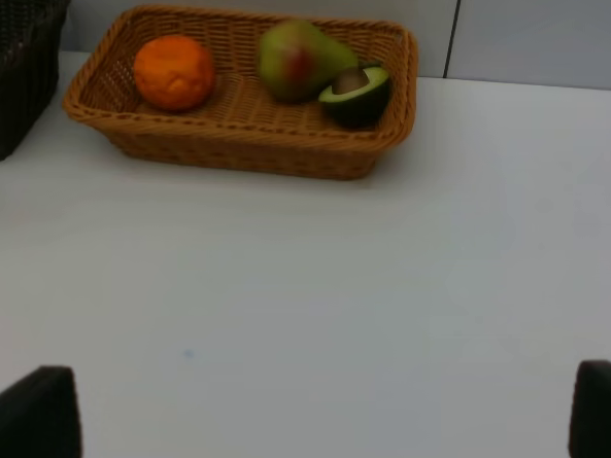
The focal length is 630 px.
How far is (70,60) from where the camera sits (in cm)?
70.1

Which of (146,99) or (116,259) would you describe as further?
(146,99)

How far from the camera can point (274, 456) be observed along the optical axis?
1.279 feet

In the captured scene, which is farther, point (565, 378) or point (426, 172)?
point (426, 172)

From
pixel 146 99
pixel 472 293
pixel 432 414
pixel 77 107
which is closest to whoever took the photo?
pixel 432 414

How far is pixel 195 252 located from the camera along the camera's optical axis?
50.6 centimetres

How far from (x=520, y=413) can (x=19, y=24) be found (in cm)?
59.4

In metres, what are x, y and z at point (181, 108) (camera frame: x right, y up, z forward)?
(-0.118, 0.115, 0.605)

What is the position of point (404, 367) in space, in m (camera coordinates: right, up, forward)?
(0.068, -0.096, 0.434)

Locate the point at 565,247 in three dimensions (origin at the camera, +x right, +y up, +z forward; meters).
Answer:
(0.211, -0.015, 0.513)

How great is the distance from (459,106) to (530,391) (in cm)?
32.3

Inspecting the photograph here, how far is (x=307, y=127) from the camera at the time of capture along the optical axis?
1.985ft

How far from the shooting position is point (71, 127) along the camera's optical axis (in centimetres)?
61.5

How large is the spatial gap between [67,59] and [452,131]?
425mm

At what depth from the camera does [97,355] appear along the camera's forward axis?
0.440 m

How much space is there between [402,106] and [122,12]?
0.338 m

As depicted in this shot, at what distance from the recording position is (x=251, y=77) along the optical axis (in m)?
0.661

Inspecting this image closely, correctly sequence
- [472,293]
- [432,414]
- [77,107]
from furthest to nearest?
1. [77,107]
2. [472,293]
3. [432,414]

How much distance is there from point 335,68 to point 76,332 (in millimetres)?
332

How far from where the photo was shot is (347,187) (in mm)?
560

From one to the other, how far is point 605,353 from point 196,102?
41.4 cm

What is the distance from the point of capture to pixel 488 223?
0.530 meters

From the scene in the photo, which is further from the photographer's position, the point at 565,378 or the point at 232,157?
the point at 232,157
